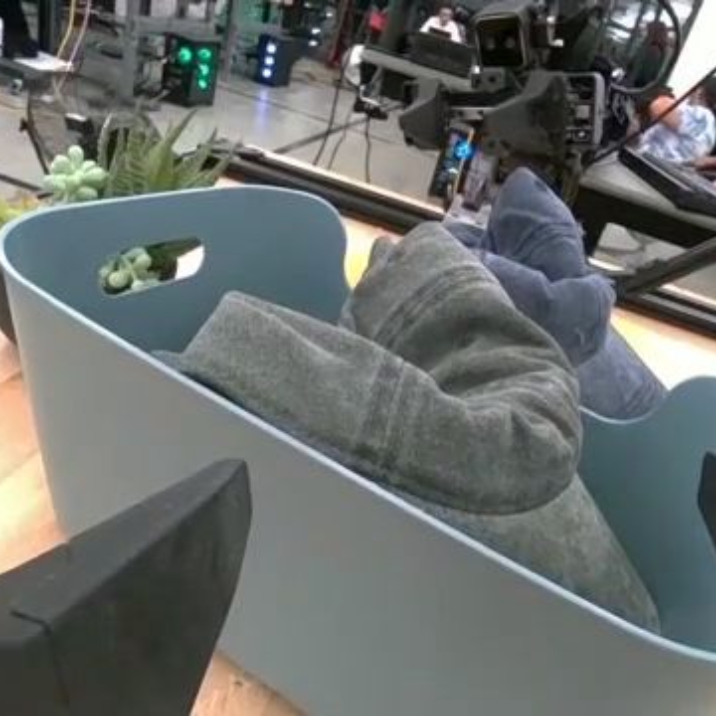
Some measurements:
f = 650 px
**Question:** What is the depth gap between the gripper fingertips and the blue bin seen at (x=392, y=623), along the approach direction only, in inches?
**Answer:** 1.7

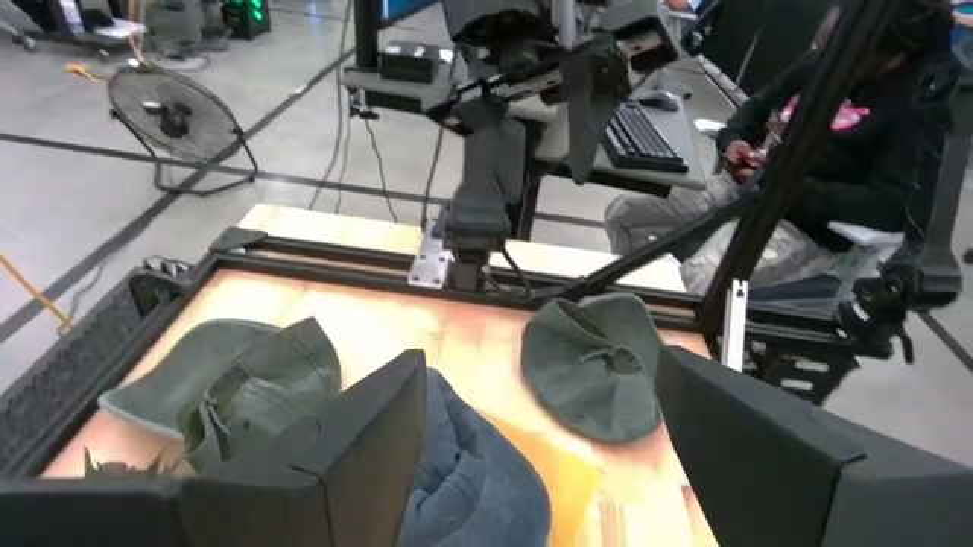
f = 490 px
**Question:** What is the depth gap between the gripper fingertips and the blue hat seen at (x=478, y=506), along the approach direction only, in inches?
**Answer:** 8.7

